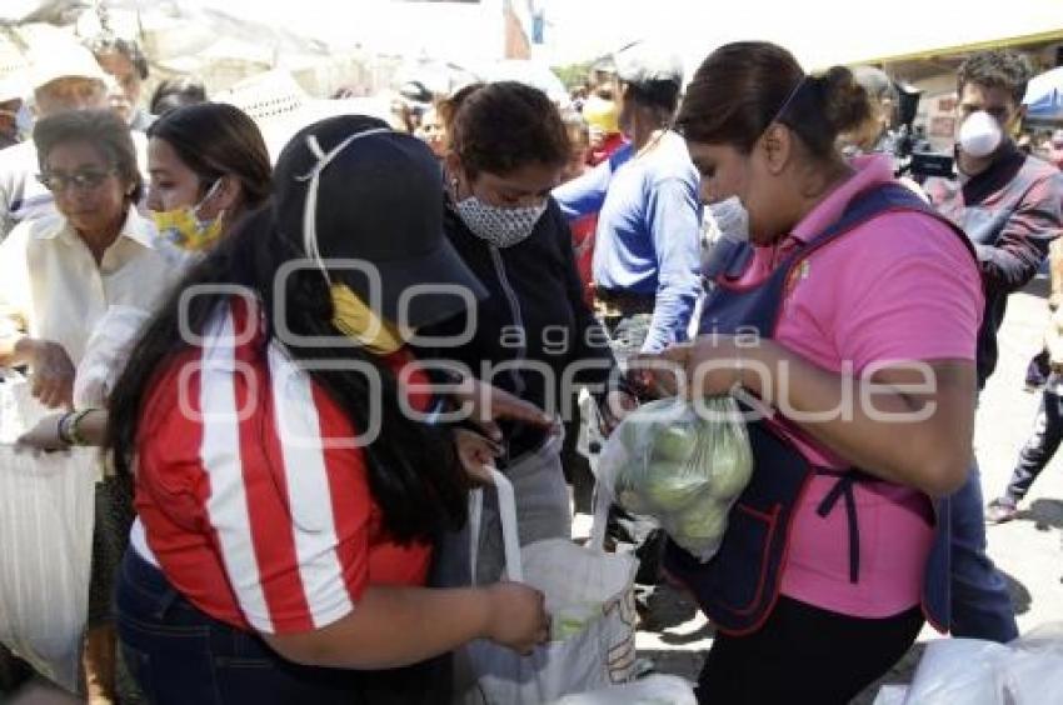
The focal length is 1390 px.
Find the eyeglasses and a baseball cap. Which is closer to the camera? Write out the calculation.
Eyeglasses: pixel (74, 179), depth ≈ 240.9 cm
Baseball cap: pixel (372, 215), depth ≈ 150.4 cm
Depths: 150.4 < 240.9
Closer: baseball cap
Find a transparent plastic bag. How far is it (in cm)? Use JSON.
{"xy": [680, 468], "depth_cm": 182.3}
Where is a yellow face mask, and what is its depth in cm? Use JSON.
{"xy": [364, 323], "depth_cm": 154.1}
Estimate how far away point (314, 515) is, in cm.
149.4
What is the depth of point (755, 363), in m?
1.667
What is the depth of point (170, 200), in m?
2.419
